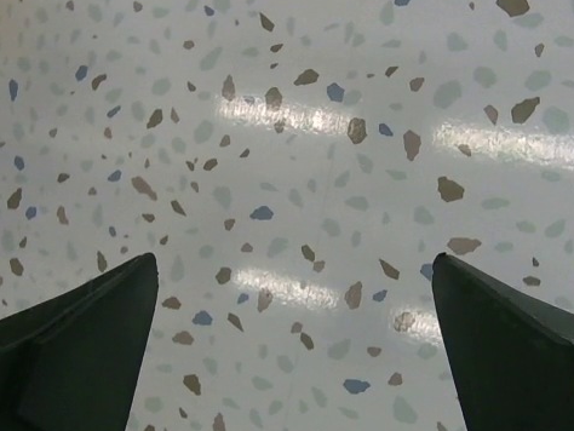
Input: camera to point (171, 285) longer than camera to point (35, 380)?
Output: yes
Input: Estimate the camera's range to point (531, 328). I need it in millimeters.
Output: 87
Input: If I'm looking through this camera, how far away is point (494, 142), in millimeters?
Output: 309
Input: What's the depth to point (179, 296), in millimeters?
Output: 405
